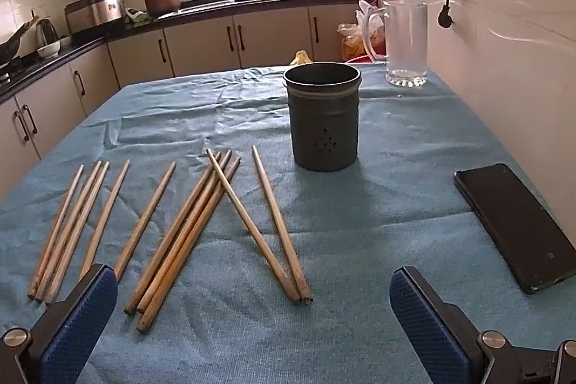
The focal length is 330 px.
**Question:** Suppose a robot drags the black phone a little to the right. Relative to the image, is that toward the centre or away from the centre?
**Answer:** Away from the centre

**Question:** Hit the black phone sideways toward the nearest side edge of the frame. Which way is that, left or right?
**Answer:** Right

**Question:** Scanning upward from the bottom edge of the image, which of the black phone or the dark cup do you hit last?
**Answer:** The dark cup

